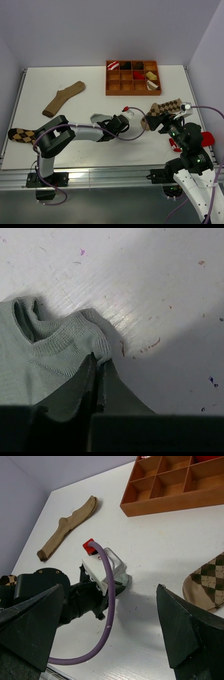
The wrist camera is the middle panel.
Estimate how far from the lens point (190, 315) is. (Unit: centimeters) It's 14.0cm away.
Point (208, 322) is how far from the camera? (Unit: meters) That's 0.138m.
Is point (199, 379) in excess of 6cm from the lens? Yes
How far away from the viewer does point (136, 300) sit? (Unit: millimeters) Close to 147mm.
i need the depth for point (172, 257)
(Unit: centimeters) Close to 14.0cm.
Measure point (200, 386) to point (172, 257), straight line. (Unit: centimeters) I get 7.1cm.
